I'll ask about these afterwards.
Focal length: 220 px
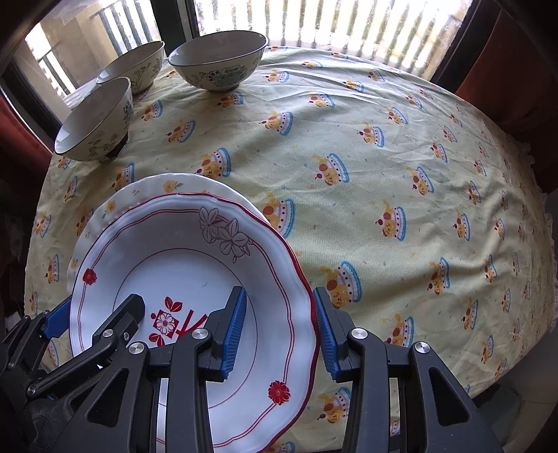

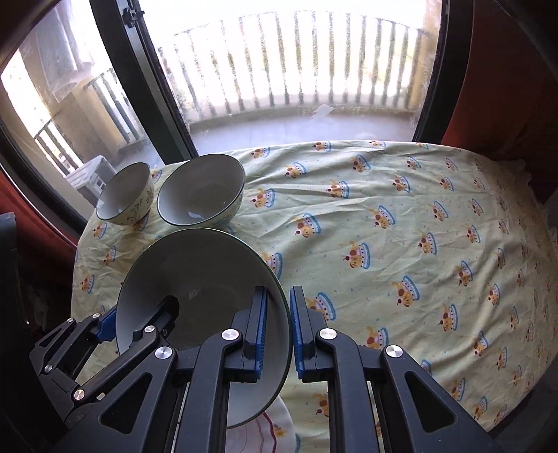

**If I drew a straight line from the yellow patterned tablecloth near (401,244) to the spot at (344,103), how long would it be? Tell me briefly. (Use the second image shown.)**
About 430 mm.

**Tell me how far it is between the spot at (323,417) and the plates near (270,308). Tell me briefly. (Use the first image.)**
Roughly 134 mm.

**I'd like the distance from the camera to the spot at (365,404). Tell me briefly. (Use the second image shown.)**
Approximately 45 mm.

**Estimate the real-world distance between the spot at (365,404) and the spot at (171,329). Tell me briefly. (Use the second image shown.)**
I get 125 mm.

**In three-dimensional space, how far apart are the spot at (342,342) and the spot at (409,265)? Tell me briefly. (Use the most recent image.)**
~233 mm

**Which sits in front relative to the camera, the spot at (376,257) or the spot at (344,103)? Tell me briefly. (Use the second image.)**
It looks like the spot at (376,257) is nearer.

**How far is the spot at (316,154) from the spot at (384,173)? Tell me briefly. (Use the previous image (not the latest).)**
The distance is about 79 mm.

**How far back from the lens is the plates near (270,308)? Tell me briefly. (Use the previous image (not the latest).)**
It's about 112 mm away.

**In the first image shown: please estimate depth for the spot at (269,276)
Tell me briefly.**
Its depth is about 114 mm.

